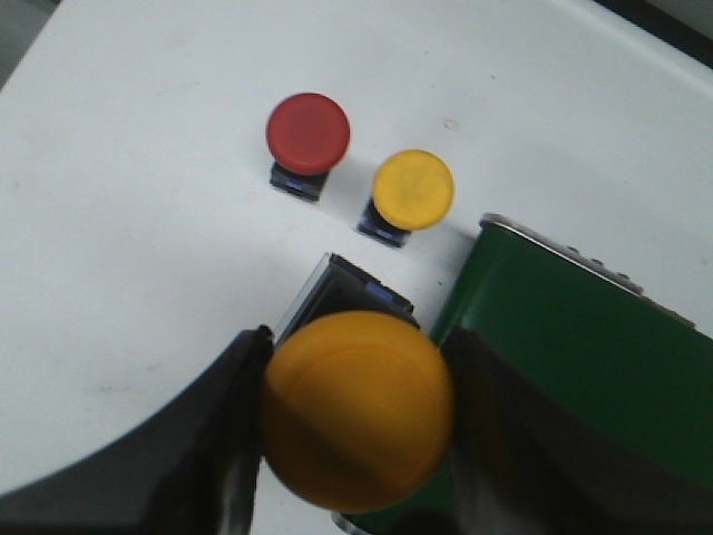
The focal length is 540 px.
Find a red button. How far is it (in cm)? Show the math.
Pixel: (308, 125)
Opposite edges: (266, 134), (349, 134)
Span in the image = 349 - 266 = 83 px
Actual span ≈ 3.7 cm
Distance from the camera = focal length * actual span / span in the image = 540 * 3.7 / 83 = 24.1 cm
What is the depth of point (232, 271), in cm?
31.1
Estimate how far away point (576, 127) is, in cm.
34.2
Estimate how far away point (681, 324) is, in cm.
26.1
